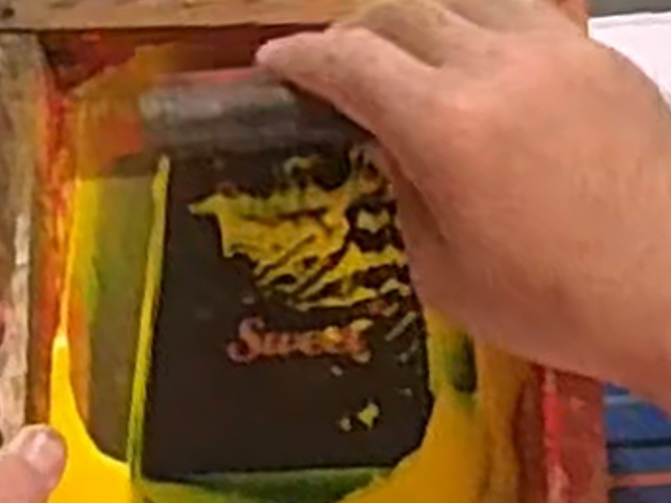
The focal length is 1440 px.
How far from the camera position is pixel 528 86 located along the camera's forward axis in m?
0.41

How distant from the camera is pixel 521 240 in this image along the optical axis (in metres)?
0.41

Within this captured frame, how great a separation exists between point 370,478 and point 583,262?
16.5cm

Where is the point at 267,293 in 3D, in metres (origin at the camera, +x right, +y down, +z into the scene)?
(-0.026, 0.016, 0.548)

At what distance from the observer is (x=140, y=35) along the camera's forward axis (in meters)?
0.53

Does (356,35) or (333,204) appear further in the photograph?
(333,204)

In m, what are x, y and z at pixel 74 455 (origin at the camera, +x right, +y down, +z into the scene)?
(-0.098, 0.076, 0.537)

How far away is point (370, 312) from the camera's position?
21.42 inches

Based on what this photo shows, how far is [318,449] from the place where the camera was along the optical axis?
53.8 centimetres

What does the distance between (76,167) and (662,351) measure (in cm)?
25.7

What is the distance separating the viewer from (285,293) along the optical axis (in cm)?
54.8

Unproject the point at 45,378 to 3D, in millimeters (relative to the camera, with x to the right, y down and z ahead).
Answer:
(-108, 47, 534)

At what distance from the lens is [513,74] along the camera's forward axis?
1.360 feet

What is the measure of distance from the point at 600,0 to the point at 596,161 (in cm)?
17.8

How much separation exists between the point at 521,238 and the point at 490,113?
0.04 m

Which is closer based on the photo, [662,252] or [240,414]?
[662,252]

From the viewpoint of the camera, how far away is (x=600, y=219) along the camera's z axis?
0.40m

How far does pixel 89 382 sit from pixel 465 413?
0.14 m

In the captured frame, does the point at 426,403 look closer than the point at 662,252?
No

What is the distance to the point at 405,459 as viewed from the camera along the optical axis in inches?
21.08

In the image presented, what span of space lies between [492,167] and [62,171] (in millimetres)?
216
